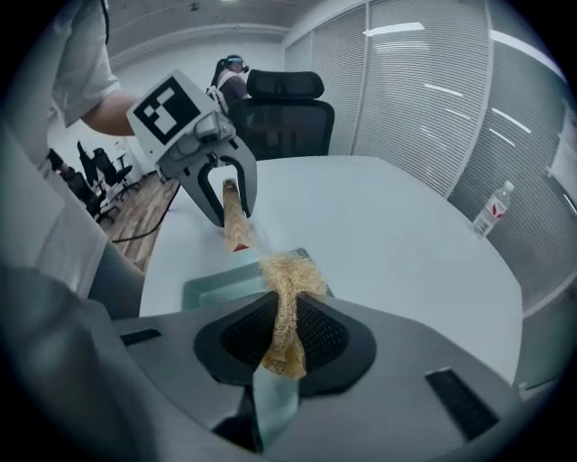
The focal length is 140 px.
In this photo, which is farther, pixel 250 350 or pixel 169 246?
pixel 169 246

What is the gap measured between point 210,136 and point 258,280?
0.177 m

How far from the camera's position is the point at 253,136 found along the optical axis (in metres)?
0.487

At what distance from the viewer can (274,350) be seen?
0.088 metres

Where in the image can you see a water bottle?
(493, 210)

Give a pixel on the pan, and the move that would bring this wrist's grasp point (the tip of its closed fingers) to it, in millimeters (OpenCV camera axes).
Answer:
(216, 291), offset (-87, 27, 46)

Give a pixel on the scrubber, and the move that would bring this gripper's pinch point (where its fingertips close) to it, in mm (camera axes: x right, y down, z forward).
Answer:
(285,293), offset (2, 0, 0)

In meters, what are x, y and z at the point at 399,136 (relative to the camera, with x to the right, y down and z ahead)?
(0.821, -0.697, 0.749)

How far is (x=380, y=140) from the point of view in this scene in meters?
0.904

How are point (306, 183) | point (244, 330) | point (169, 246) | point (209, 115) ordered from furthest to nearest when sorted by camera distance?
1. point (306, 183)
2. point (169, 246)
3. point (209, 115)
4. point (244, 330)

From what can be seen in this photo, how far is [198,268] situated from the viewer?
178 mm

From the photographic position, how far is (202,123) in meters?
0.099

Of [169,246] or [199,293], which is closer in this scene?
[199,293]

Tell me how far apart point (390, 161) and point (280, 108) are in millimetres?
970

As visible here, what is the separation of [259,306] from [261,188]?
0.305 m

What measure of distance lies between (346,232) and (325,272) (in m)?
0.094

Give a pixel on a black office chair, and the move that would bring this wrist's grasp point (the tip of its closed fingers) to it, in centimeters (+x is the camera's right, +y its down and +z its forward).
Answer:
(287, 112), offset (-0.9, -53.3, 35.5)

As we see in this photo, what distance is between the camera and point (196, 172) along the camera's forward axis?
0.141 metres

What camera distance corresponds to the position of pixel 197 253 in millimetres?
197

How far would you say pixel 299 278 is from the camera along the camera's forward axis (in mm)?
113

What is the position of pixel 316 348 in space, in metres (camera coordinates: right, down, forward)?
(0.016, 0.075, 0.069)
